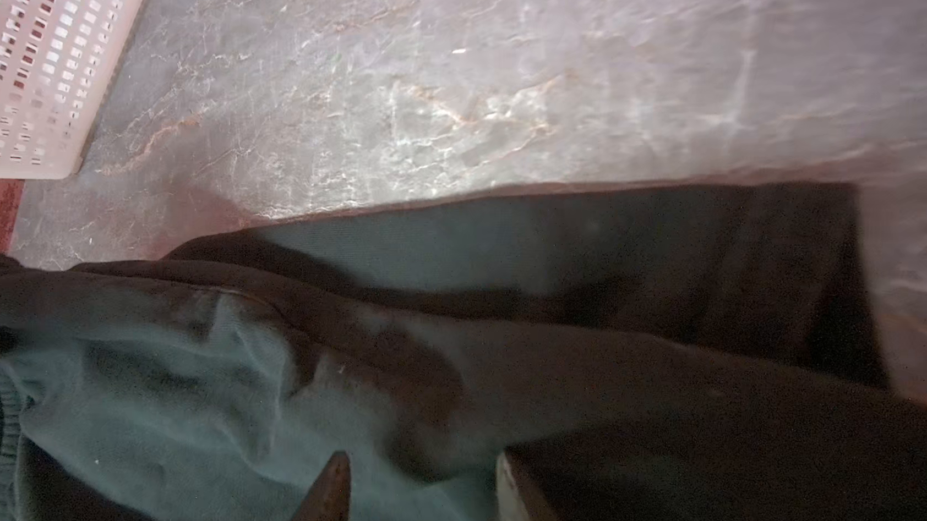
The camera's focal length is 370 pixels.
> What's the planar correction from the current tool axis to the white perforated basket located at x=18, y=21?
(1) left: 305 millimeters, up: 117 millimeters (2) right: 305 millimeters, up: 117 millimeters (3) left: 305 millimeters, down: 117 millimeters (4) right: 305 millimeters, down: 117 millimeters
1
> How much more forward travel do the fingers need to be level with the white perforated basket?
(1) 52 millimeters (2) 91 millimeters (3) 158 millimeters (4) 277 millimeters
4
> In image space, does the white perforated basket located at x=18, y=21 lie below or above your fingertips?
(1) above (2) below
1
